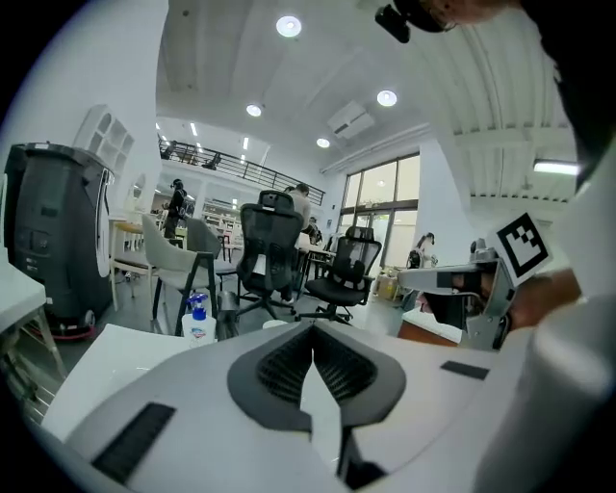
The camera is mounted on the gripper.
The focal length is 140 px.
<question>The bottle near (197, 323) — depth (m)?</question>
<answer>0.249 meters</answer>
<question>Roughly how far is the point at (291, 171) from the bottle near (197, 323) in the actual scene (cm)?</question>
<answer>656.8 centimeters</answer>
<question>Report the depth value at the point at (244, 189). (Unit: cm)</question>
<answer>507.7 centimeters</answer>
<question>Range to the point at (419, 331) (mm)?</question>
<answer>758 millimeters</answer>
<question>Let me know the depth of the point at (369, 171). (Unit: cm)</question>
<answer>505.4 centimeters</answer>
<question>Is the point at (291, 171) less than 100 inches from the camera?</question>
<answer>No</answer>
